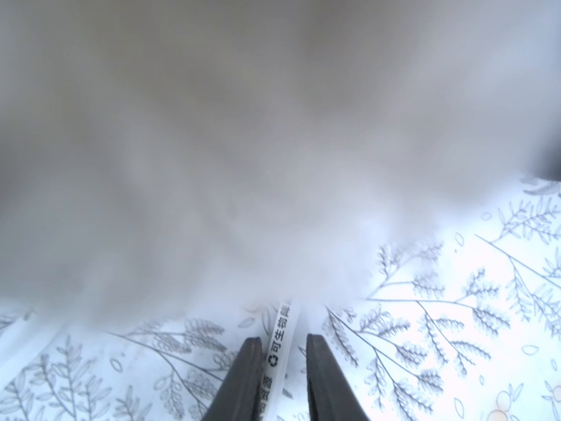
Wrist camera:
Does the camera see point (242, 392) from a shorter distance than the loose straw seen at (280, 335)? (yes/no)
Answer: Yes
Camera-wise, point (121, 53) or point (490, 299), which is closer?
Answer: Point (121, 53)
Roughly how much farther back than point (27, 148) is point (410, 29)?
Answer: ~33mm
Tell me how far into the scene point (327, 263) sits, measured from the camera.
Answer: ~101mm
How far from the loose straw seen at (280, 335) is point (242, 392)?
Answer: ~32mm
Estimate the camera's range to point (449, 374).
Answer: ~111mm
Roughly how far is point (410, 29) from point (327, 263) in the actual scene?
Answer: ~112mm
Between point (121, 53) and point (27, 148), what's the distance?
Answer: ~45mm
